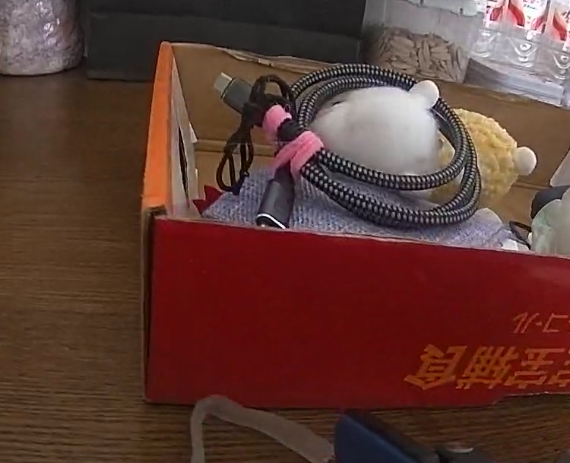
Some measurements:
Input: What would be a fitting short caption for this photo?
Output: Coiled cable and plush toys in a box
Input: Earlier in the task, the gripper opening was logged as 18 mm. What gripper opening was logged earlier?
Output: 18 mm
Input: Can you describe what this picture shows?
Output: An open red cardboard box on a brown wooden table holds soft toys and a coiled black-and-white braided cable fastened with pink bands.
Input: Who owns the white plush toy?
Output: The photo can't tell.
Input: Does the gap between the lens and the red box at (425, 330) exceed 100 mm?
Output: Yes
